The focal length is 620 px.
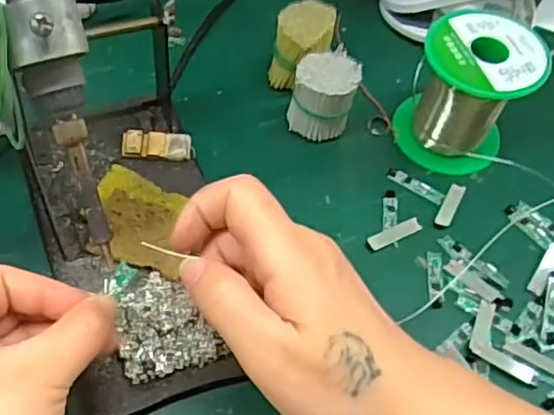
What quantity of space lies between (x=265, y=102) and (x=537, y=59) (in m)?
0.161

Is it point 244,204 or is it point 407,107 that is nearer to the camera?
point 244,204

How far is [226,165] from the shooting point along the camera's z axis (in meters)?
0.394

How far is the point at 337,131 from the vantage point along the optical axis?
41.0 cm

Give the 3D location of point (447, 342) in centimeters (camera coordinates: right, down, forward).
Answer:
(8.9, 7.4, 33.8)

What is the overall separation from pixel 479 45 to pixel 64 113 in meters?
0.243

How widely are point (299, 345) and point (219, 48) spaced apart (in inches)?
11.27

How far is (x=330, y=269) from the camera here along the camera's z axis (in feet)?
0.782

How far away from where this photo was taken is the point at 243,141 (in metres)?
0.408

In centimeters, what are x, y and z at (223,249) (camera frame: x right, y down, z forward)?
(-2.4, 1.9, 26.5)

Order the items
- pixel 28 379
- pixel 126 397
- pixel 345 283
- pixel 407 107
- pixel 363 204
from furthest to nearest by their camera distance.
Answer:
pixel 407 107
pixel 363 204
pixel 126 397
pixel 345 283
pixel 28 379

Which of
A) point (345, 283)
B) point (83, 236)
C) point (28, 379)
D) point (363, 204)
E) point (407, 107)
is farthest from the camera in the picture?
point (407, 107)

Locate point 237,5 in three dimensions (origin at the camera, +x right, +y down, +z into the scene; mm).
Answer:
(-32, -147, 472)

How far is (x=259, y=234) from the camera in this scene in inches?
9.39

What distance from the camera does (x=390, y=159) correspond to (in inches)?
16.15

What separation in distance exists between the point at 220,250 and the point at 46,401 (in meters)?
0.095

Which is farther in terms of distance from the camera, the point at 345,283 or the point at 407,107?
the point at 407,107

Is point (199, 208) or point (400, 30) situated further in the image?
point (400, 30)

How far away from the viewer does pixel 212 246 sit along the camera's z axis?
267mm

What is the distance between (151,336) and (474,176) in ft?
0.755

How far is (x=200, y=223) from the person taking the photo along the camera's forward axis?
0.254m

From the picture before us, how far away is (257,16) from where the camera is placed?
466 mm

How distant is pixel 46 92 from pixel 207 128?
0.187 metres
